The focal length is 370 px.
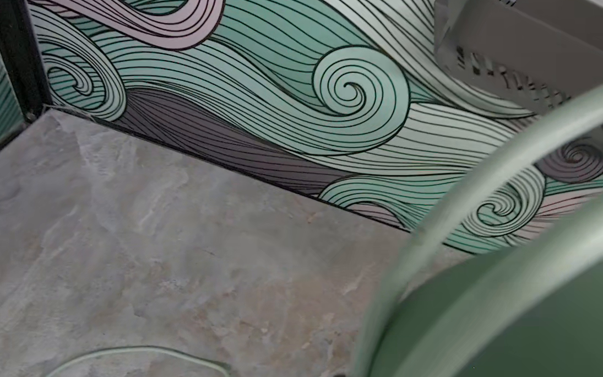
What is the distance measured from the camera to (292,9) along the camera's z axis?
0.446 m

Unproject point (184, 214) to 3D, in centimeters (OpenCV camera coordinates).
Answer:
(-15.8, 3.4, 54.5)

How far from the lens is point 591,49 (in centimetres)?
23.3

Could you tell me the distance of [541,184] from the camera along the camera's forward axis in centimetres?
51.7

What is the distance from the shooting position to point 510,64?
0.848 feet

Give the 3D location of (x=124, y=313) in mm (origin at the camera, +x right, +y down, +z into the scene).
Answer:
(-194, 130, 453)

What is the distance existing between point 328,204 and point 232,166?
0.560 feet

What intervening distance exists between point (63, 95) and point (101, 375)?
0.412 meters

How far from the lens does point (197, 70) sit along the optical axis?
1.764 feet

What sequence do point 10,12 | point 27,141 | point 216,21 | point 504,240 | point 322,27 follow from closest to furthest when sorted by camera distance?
point 322,27, point 216,21, point 10,12, point 27,141, point 504,240

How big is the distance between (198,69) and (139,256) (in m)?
0.242

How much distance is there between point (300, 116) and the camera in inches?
21.45

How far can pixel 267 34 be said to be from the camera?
47.6 centimetres

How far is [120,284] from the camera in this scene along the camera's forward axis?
47.2 centimetres

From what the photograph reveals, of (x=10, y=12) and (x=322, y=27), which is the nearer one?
(x=322, y=27)

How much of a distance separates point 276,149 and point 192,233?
170mm

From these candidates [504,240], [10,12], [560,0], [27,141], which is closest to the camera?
[560,0]

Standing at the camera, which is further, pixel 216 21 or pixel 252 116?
pixel 252 116

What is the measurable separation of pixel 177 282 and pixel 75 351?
113 millimetres

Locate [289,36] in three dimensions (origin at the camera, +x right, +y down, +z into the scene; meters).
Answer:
(-0.013, -0.178, 0.470)

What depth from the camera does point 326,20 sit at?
17.42 inches

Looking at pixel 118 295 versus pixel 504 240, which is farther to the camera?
pixel 504 240

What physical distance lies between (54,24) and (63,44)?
2.6 cm
